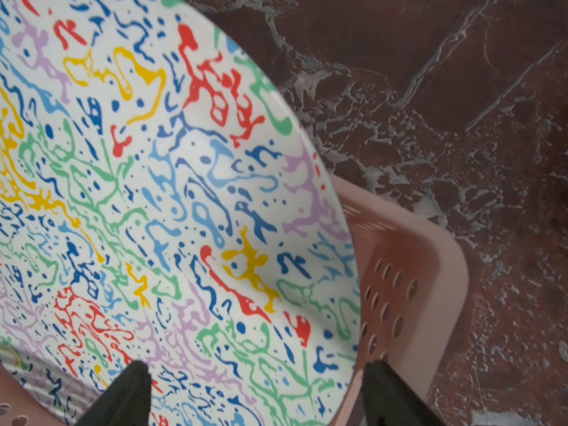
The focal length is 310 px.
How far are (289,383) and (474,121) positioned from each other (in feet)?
0.569

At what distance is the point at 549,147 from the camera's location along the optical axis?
194 mm

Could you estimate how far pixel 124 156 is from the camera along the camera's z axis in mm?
122

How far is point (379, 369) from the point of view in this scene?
92 millimetres

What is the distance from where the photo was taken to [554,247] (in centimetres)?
19.4

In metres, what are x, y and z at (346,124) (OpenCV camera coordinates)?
(0.039, -0.053, 0.201)

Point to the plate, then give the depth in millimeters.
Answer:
(125, 186), 129 millimeters

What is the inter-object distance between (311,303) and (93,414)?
0.076 metres

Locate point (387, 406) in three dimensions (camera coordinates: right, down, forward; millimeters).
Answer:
(26, 46, 85)

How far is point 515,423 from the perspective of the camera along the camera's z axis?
0.196 m

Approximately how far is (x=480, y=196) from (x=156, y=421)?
23.0 centimetres

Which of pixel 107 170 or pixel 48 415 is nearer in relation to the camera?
pixel 107 170

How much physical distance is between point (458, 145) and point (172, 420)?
228 millimetres

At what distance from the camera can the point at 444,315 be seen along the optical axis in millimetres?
117

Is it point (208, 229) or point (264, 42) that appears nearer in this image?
point (208, 229)

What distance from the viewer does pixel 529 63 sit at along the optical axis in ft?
0.638

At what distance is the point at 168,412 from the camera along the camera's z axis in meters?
0.182

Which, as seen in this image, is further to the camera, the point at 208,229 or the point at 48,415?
the point at 48,415
